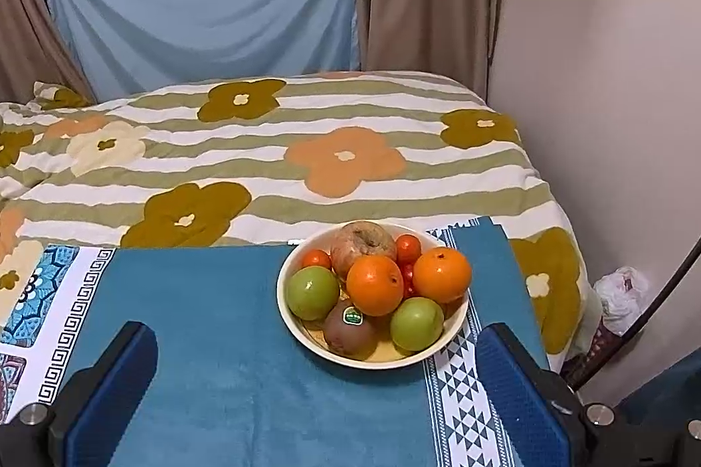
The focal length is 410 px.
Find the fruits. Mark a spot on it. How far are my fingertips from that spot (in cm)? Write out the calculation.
Where the fingertips would meet: at (316, 328), depth: about 12.9 cm
Fruits: at (376, 284), depth: about 36.0 cm
Ahead = object depth - fingertip depth = 36.0 - 12.9 = 23.1 cm
Right of the fingertips: about 5.5 cm
Down from the fingertips: about 2.5 cm
Straight-line distance = sqrt(ahead^2 + right^2 + down^2) = sqrt(23.1^2 + 5.5^2 + 2.5^2) = 23.9 cm
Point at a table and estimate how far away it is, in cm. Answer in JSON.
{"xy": [246, 427], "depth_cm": 33.5}
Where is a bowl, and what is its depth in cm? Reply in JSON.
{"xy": [446, 334], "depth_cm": 36.9}
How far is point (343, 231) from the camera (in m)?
0.43
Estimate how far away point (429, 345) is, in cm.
36.1
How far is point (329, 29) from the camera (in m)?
1.55
